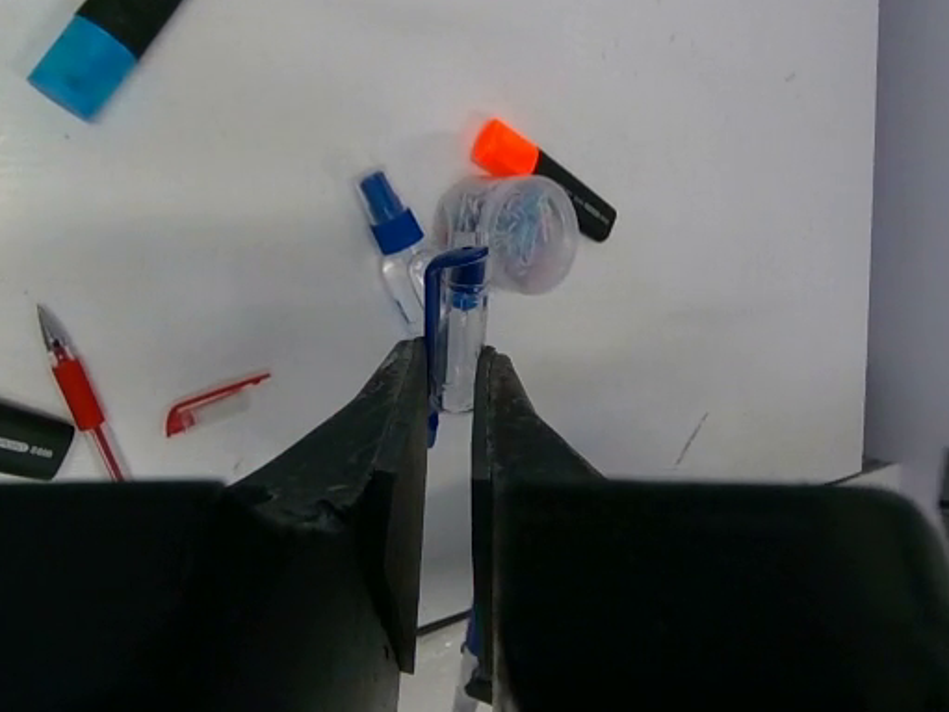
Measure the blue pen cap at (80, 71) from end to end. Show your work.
Actual span ≈ 3.2 cm
Edge pixels: (58, 100), (108, 36)
Span in the image = √((108 - 58)² + (100 - 36)²) = 81 px
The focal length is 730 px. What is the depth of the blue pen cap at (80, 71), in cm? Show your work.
Distance from the camera = focal length · actual span / span in the image = 730 · 3.2 / 81 = 28.8 cm
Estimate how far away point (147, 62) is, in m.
0.308
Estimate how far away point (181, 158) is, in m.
0.318
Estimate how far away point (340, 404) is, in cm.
36.8
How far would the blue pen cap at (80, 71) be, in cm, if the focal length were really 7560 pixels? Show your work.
Distance from the camera = focal length · actual span / span in the image = 7560 · 3.2 / 81 = 298.7 cm
